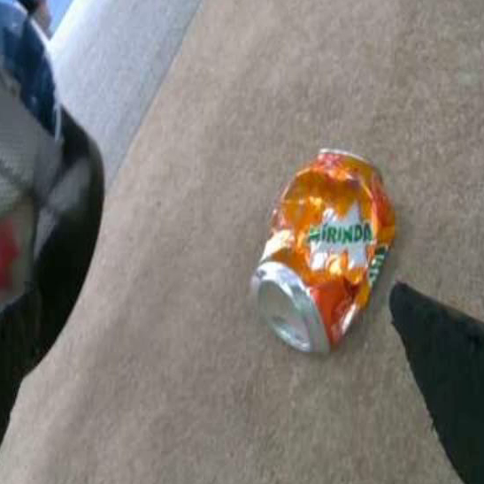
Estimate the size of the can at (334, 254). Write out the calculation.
Real size ≈ 8.6 cm
Edge pixels: (270, 228), (379, 273)
Size in the image = √((379 - 270)² + (273 - 228)²) = 118 px
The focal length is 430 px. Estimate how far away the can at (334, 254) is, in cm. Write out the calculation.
Distance = focal length × real size / size in the image = 430 × 8.6 / 118 = 31.3 cm
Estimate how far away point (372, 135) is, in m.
0.35
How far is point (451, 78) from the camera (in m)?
0.32
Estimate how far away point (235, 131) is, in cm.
52.5
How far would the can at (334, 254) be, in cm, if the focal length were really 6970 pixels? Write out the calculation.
Distance = focal length × real size / size in the image = 6970 × 8.6 / 118 = 508.0 cm
